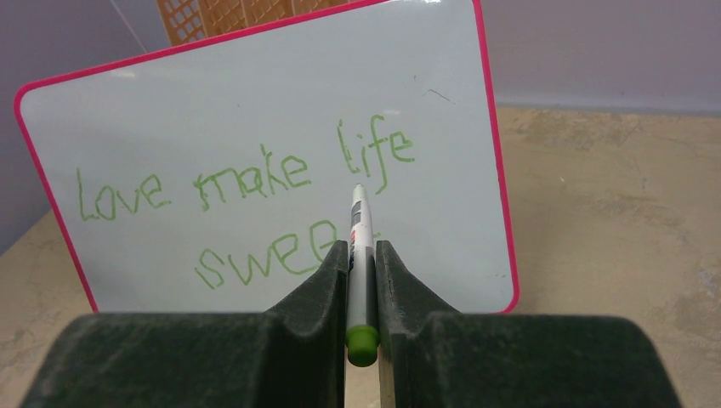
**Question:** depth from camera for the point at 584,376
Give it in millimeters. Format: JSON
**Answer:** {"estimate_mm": 31}

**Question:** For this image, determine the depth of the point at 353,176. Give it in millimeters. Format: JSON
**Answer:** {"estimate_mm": 327}

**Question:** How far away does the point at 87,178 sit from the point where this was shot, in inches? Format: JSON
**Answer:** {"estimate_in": 13.3}

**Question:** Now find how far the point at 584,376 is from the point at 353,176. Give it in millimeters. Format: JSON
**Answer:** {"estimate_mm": 301}

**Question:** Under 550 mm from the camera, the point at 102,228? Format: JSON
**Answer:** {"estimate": true}

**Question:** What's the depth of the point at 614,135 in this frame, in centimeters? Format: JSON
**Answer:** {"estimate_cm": 50.5}

